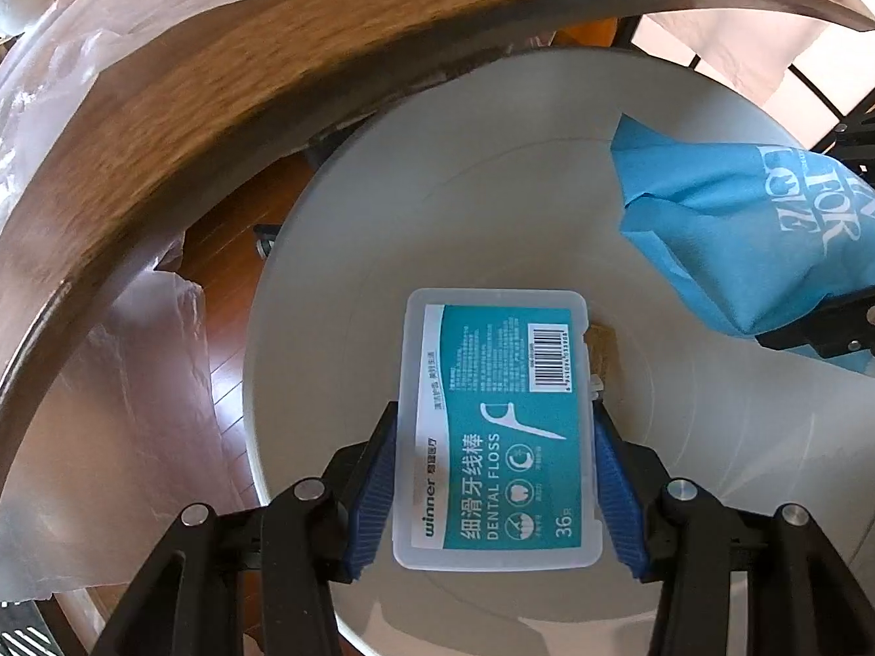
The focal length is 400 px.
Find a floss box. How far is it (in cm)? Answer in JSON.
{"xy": [497, 428], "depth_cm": 9.9}
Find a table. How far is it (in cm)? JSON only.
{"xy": [248, 87], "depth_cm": 4.9}
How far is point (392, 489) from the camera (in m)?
0.092
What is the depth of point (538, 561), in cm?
8.0
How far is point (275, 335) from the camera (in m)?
0.115
